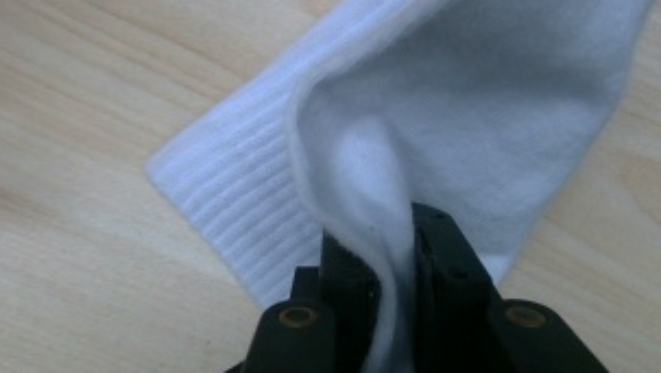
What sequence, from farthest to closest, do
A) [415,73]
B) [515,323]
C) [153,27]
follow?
[153,27] → [415,73] → [515,323]

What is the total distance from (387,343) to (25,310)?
95 mm

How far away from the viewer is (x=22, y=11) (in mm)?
111

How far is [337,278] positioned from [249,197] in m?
0.026

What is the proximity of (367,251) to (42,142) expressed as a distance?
0.084 meters

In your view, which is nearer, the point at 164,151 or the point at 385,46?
the point at 385,46

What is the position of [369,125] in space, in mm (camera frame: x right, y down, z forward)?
(7, -11, 89)

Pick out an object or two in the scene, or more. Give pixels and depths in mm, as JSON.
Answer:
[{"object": "sock", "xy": [467, 92], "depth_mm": 88}]

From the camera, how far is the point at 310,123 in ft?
0.289

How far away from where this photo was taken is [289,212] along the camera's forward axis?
9.1 cm

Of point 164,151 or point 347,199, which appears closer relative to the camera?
point 347,199

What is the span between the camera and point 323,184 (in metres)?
0.088

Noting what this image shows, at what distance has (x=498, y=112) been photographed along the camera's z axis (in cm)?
8.9

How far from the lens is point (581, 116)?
88mm

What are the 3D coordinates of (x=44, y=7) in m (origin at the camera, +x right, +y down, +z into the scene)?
(-0.065, -0.041, 0.111)

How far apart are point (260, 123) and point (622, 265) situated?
0.094 m

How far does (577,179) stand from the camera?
0.111 m

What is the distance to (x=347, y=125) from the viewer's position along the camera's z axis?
0.089m
